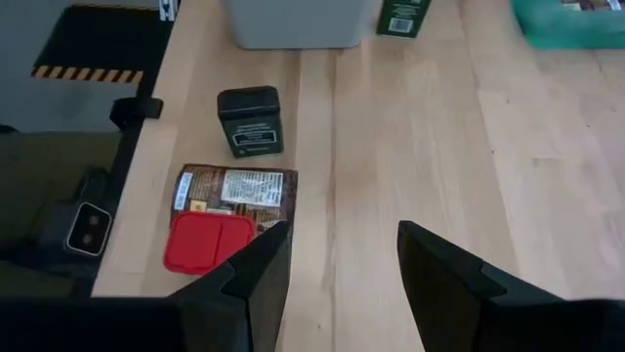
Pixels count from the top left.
Q1. the depth at the dark tin located at column 251, row 120?
A1. 11.8 in

Q2. how to center the jaws on the dark tin located at column 251, row 120? left or right, up or down, how much
A2. 2.8 in left; 0.0 in up

